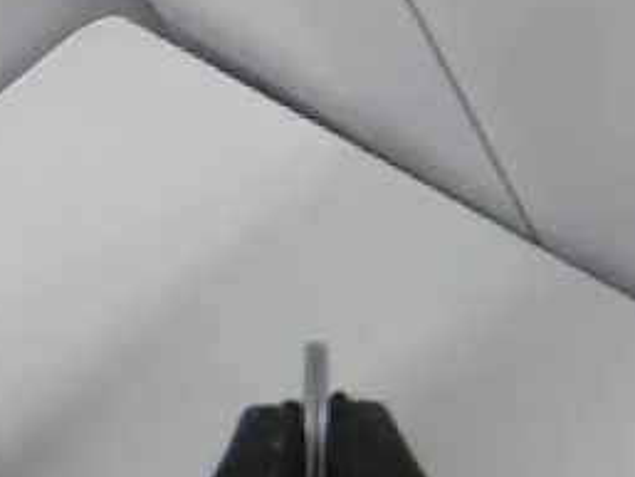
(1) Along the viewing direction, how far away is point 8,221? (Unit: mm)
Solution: 632mm
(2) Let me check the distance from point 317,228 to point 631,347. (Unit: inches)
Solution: 6in
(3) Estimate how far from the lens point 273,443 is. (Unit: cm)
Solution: 11cm
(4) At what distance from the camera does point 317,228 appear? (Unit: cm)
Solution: 49cm
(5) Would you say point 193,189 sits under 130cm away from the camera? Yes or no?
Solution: yes
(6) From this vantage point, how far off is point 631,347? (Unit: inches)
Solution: 14in
